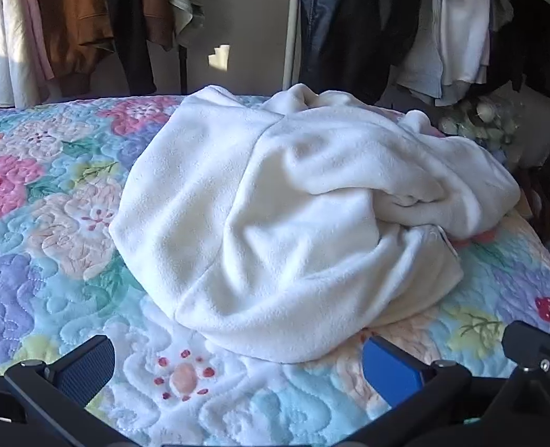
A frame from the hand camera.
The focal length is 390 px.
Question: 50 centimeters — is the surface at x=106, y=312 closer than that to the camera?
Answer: yes

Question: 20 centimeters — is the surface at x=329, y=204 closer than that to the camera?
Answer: no

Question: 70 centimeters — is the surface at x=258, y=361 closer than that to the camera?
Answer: yes

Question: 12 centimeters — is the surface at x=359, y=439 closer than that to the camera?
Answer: yes

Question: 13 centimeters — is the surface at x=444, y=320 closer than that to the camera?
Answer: no

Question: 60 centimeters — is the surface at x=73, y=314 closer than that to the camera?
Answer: yes

